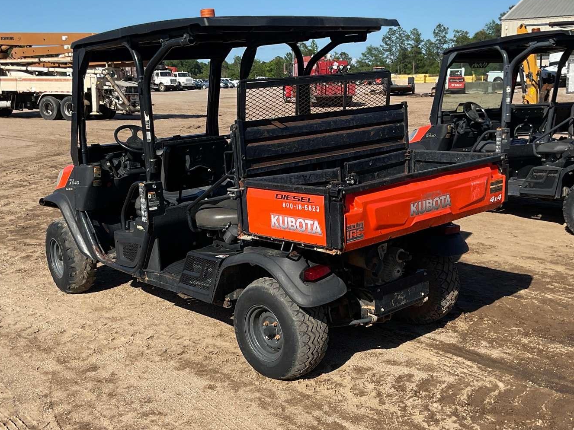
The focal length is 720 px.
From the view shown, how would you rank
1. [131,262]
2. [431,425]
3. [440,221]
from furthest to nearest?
[131,262] > [440,221] > [431,425]

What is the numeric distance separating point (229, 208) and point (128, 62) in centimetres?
178

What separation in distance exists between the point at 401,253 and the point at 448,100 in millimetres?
5478

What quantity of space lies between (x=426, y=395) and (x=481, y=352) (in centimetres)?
82

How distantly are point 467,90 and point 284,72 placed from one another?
409 centimetres

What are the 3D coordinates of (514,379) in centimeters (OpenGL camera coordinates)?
(141, -102, -446)

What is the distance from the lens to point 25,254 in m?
7.76

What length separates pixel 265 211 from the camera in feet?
14.1

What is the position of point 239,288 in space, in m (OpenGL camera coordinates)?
(-0.32, -0.50, -4.88)

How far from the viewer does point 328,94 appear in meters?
4.97

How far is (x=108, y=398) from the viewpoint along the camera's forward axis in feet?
14.2

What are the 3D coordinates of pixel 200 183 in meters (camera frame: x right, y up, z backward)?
(-0.71, 0.25, -5.93)

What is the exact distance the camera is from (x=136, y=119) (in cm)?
2488

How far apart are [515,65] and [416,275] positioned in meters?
4.46

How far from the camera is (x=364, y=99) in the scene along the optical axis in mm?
5109

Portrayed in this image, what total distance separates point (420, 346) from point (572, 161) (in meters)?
4.40

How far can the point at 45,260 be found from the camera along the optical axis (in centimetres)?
753

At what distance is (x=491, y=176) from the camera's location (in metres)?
5.00

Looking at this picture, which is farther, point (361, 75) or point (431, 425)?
point (361, 75)

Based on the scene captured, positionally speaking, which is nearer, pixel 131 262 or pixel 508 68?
pixel 131 262

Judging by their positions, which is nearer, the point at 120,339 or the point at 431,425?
the point at 431,425

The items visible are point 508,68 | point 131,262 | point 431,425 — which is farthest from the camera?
point 508,68

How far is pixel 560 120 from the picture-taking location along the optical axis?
389 inches
